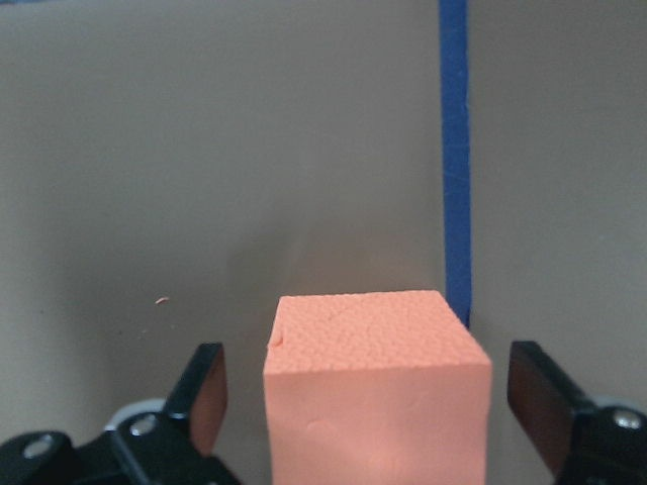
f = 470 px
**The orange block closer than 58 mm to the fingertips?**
Yes.

